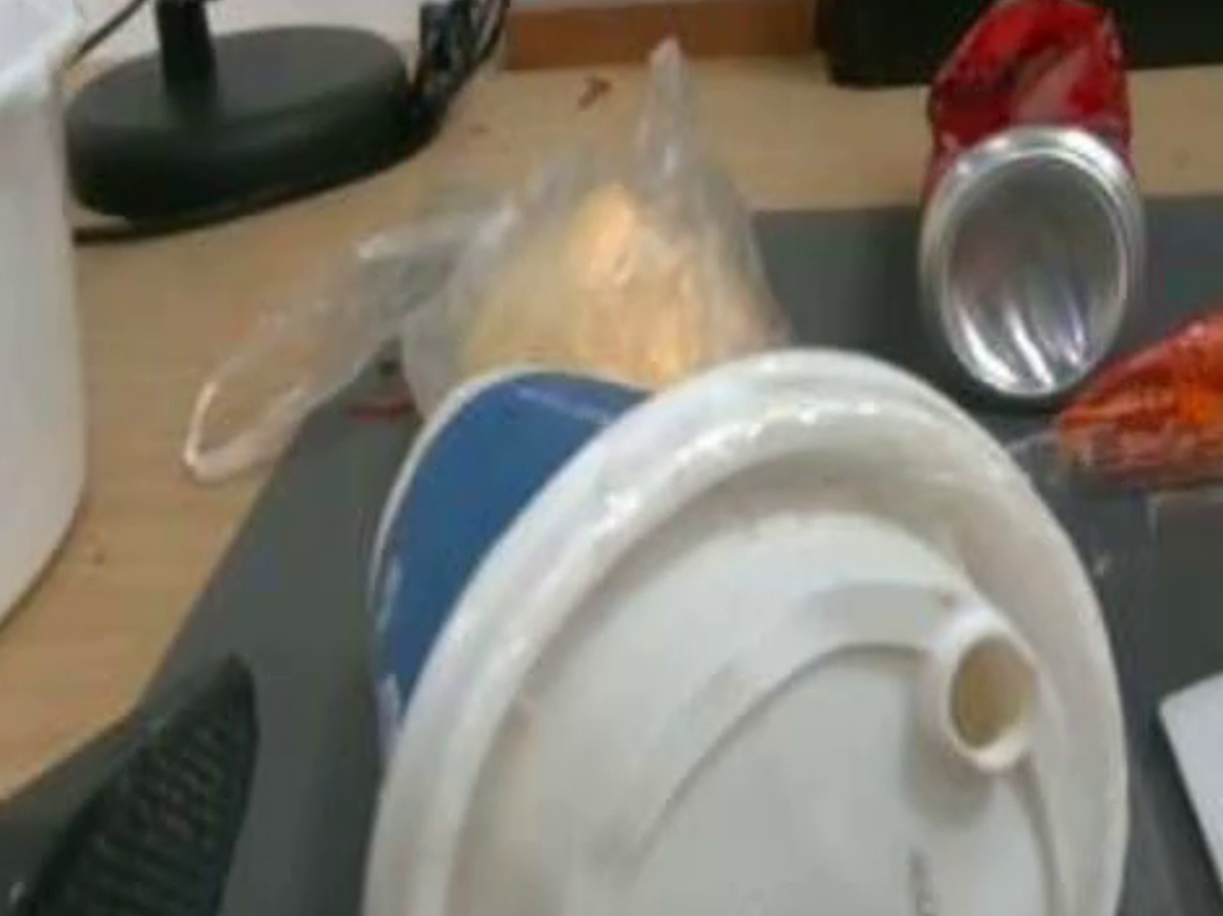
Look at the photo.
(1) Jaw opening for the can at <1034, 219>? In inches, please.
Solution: The estimated width of the can at <1034, 219> is 2.1 in.
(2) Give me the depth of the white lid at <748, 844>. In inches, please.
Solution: In camera coordinates, the white lid at <748, 844> has a depth of 4.9 in.
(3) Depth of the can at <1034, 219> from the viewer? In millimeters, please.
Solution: The estimated depth of the can at <1034, 219> from the camera is 301 mm.
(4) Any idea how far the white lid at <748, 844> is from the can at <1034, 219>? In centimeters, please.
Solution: The distance separating the white lid at <748, 844> and the can at <1034, 219> is roughly 21.0 cm.
